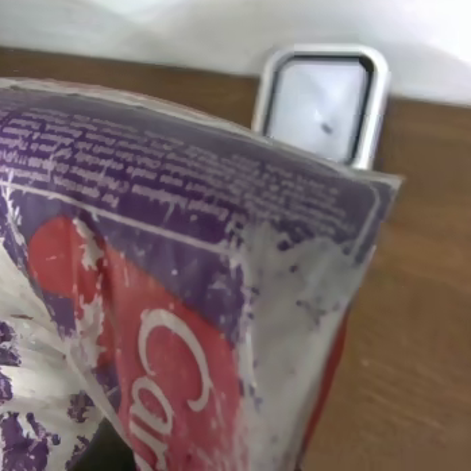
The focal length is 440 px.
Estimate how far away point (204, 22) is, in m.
0.41
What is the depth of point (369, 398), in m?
0.30
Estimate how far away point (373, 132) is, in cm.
29.6
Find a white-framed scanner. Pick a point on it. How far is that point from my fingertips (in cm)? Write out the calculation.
Where the fingertips would meet: pixel (181, 388), depth ≈ 9.5 cm
White-framed scanner: pixel (320, 100), depth ≈ 31.2 cm
Forward = object depth − fingertip depth = 31.2 − 9.5 = 21.7 cm
Right of the fingertips ≈ 9.9 cm
Down from the fingertips ≈ -12.5 cm
Distance = √(forward² + right² + down²) = √(21.7² + 9.9² + (-12.5)²) = 26.9 cm
